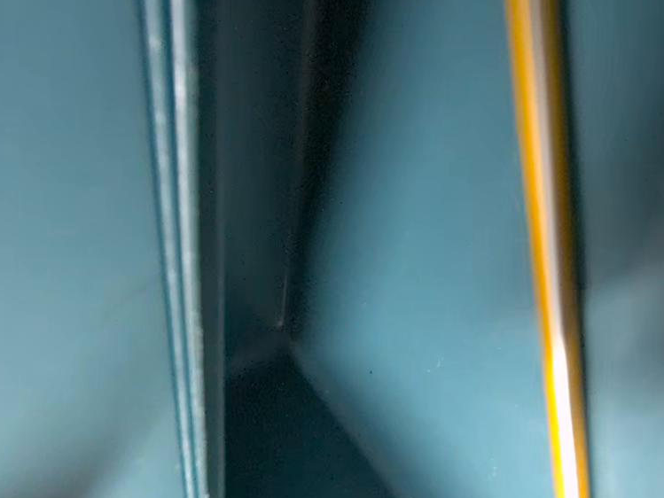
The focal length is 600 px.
Q1. Who is nearer to the camera, the spot at pixel (x=190, y=27) or the spot at pixel (x=131, y=483)?
A1. I'd say the spot at pixel (x=190, y=27).

Q2. how far away is the spot at pixel (x=171, y=79) from the camera in this shot
Give it in cm.
A2. Maybe 6.4cm.

Q3. From where the camera is, is the spot at pixel (x=299, y=383) the more distant one compared to the spot at pixel (x=158, y=168)? Answer yes or no.
A3. Yes

Q4. In this picture, how far from the camera is the spot at pixel (x=102, y=323)? Give it in cm.
A4. It's about 8.0cm away.

Q5. Please determine how far apart the spot at pixel (x=171, y=79) and the spot at pixel (x=76, y=429) are. Give it in cm.
A5. They're about 5.0cm apart.

Q6. Length of the straight line joining the spot at pixel (x=158, y=168) and the spot at pixel (x=299, y=383)? Give it in cm.
A6. The distance is about 16.8cm.

Q7. what is distance between the spot at pixel (x=131, y=483) and the spot at pixel (x=102, y=323)
Give it in cm.
A7. Somewhere around 3.6cm.

